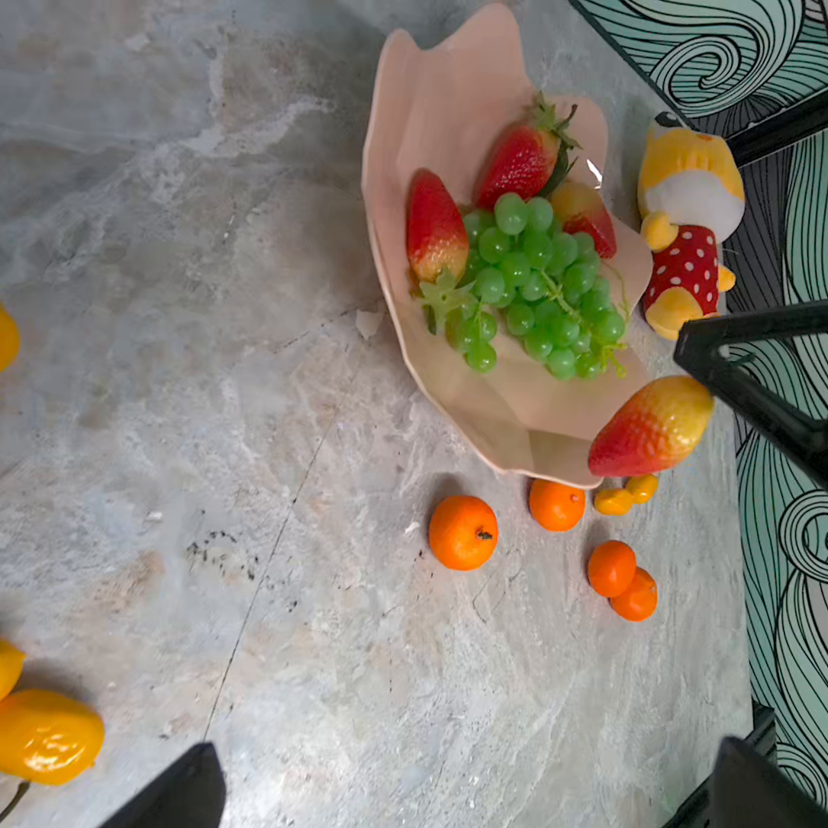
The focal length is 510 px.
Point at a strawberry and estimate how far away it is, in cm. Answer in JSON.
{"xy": [656, 427], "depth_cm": 21.4}
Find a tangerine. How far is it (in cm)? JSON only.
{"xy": [462, 523], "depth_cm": 29.5}
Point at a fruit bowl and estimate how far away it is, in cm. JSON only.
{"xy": [458, 90], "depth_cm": 29.0}
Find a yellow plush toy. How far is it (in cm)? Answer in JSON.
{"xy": [691, 192], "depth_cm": 46.8}
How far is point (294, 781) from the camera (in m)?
0.245
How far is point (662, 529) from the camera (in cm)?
51.6
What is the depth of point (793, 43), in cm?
57.4
